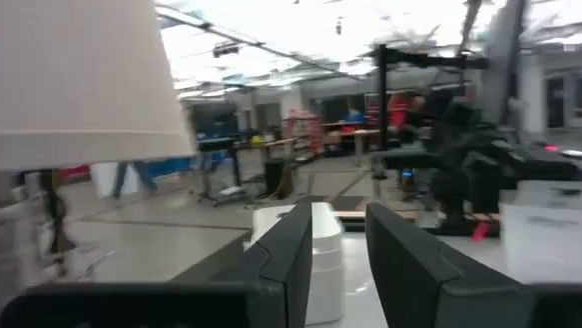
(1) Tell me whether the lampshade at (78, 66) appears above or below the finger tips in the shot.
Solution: Above
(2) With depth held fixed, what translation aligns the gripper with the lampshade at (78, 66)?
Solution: Left 12.8 cm, up 4.4 cm
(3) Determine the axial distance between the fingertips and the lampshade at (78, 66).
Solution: 7.1 cm
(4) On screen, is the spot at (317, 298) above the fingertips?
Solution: No
